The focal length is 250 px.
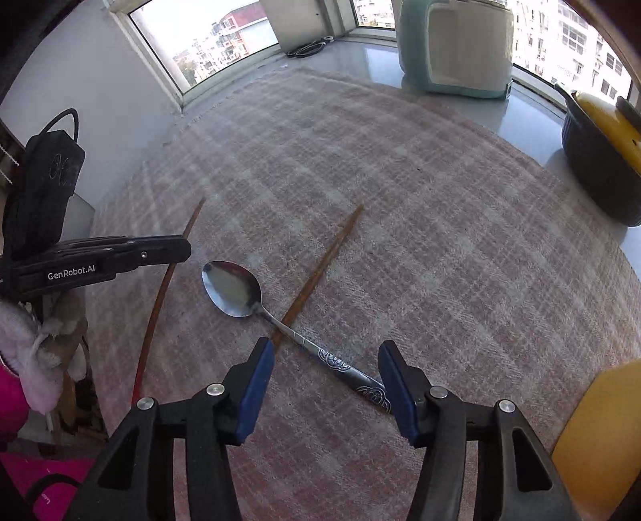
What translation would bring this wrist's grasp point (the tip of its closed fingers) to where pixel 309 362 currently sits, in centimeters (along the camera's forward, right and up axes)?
(1.4, -0.9, -1.4)

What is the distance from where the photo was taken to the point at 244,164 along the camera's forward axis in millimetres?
235

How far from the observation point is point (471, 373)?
0.382 ft

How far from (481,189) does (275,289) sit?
0.178 m

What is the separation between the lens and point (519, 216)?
0.141m

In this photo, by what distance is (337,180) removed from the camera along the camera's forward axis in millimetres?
192

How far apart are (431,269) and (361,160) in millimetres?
114

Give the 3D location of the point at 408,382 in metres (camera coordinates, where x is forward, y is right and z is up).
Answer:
(0.079, 0.031, -0.037)

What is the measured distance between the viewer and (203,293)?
18.4 centimetres

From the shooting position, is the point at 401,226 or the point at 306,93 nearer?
the point at 401,226

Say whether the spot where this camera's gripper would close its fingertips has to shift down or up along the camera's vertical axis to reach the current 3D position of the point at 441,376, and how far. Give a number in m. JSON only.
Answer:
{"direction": "down", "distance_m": 0.019}

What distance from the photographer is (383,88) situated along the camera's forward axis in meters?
0.242

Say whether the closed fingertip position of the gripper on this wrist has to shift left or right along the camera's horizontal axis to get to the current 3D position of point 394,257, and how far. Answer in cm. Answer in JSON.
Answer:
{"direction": "right", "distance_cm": 4.5}

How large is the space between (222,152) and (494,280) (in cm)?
31.1

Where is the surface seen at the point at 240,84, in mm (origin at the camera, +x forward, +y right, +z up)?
(377, -173, 409)

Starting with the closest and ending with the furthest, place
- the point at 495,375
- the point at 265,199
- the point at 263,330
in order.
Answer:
the point at 495,375, the point at 263,330, the point at 265,199

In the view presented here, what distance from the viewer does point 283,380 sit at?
14.3 centimetres

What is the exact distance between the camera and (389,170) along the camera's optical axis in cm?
18.4

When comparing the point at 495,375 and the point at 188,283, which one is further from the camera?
the point at 188,283

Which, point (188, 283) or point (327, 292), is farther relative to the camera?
point (188, 283)

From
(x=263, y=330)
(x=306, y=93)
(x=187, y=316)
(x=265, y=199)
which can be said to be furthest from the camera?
(x=306, y=93)

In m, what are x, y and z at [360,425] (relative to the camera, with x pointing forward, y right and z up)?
(0.122, 0.022, -0.084)

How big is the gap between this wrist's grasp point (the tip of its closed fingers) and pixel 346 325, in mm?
24

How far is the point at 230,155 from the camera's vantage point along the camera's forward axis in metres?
0.252

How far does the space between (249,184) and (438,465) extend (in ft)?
0.799

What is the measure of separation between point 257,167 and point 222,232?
79 mm

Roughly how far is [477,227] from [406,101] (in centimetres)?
18.3
